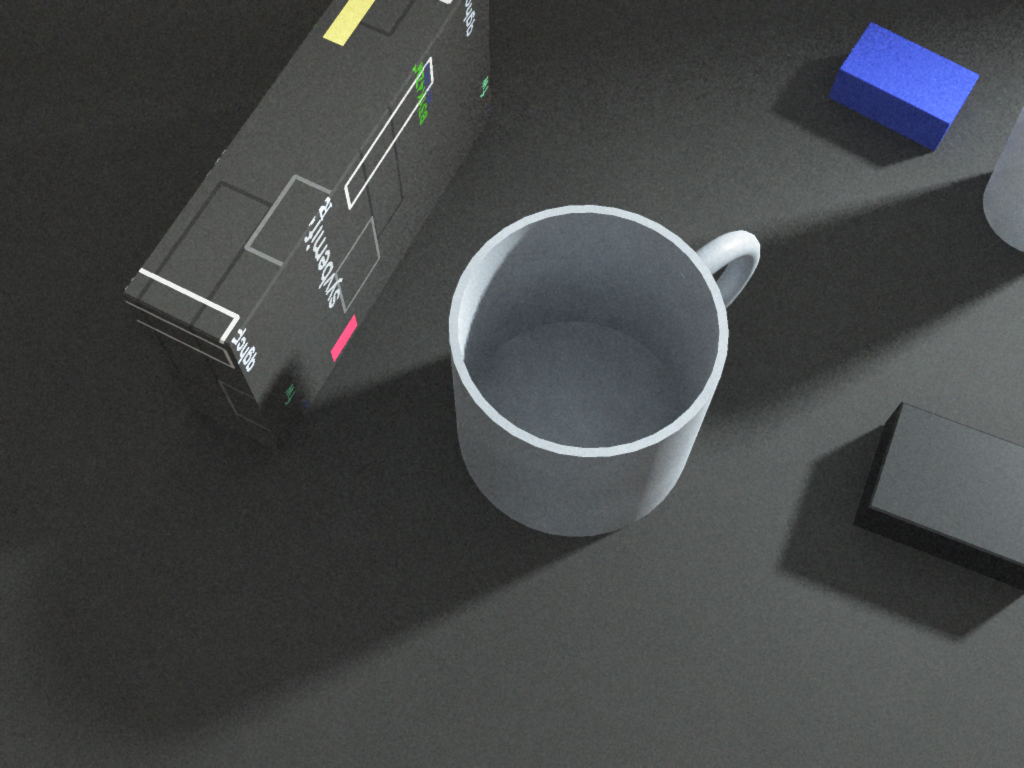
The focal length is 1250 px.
**Checking: how far is the surface at 427,107 from my camera right now?
A. 25.0 centimetres
B. 46.8 centimetres
C. 164.0 centimetres
D. 87.6 centimetres**
B

**If you measured from the camera, how much farther would the mug at 588,362 be than the box at 314,208?
A. 1.7 centimetres
B. 4.8 centimetres
C. 8.2 centimetres
D. 2.9 centimetres**
C

**The block at 902,85 or the surface at 654,494, farther from camera?
A. the surface at 654,494
B. the block at 902,85**
B

**Estimate the true distance between the box at 314,208 and the block at 902,85.
A. 26.9 centimetres
B. 44.3 centimetres**
A

